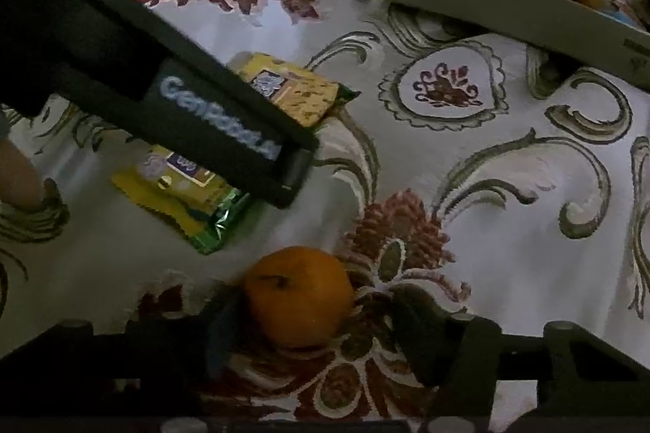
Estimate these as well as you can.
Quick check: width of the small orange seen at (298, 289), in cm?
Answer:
The real-world width of the small orange seen at (298, 289) is close to 3.4cm.
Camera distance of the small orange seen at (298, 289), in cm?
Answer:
From the lens, the small orange seen at (298, 289) is about 14.1cm away.
